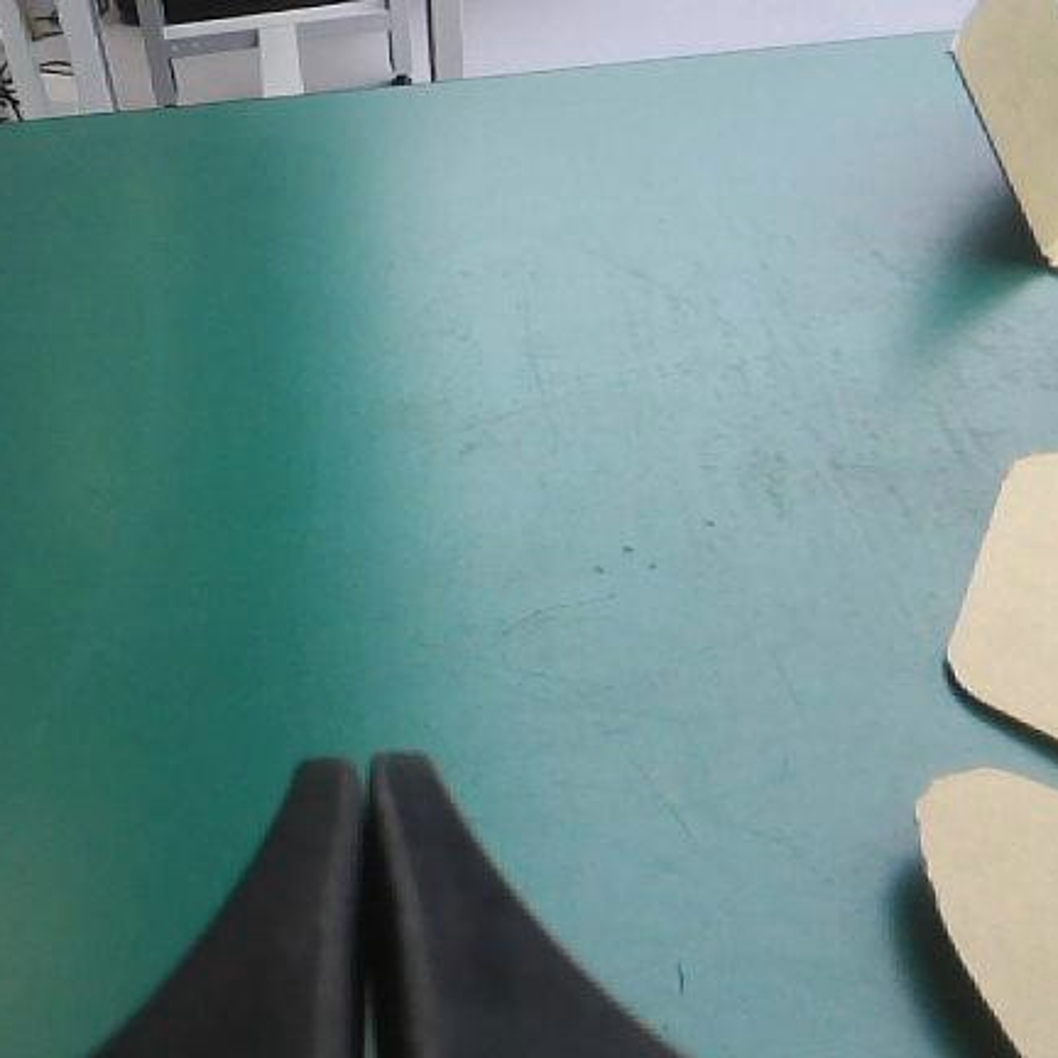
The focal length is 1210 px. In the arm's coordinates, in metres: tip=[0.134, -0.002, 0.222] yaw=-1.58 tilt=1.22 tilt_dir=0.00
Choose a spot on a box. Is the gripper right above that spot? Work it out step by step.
Box: at (1049, 613)
Where the gripper would land: below the image
Offset right in the image ≈ 0.185 m
Offset up in the image ≈ 0.165 m
Image right, in the arm's axes = (cos(yaw), sin(yaw)) = (cos(-1.58), sin(-1.58)) = (-0.009, -1.000)
Image up, in the arm's axes = (-sin(yaw), cos(yaw)) = (1.000, -0.009)
Move = offset right × image right + offset up × image up = 0.185 × (-0.009, -1.000) + 0.165 × (1.000, -0.009) = (0.163, -0.186) m
Goal = tip + move = (0.134, -0.002) + (0.163, -0.186) = (0.297, -0.188) m
Length of the move = √(0.163² + (-0.186)²) = 0.247 m
Lined up (within 0.02 m)? 0.247 ≥ 0.02, so no
